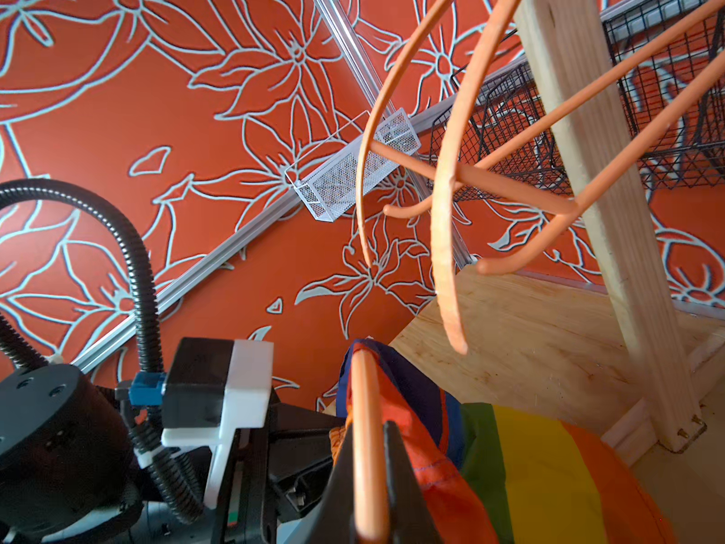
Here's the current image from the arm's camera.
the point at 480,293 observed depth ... 0.743 metres
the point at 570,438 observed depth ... 0.263 metres
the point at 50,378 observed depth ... 0.169 metres
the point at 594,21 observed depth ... 0.185 metres
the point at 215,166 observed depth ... 0.646 metres
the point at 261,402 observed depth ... 0.164 metres
